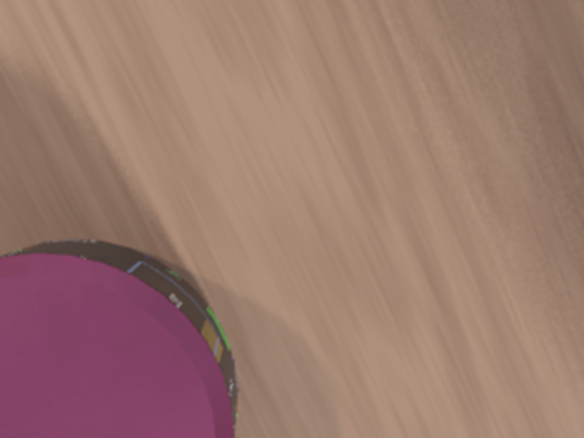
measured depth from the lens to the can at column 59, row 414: 5.4 inches
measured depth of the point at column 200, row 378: 5.4 inches
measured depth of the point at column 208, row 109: 6.6 inches
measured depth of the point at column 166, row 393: 5.4 inches
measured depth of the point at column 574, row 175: 6.8 inches
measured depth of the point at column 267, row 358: 6.9 inches
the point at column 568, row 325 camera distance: 7.0 inches
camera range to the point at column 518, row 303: 6.9 inches
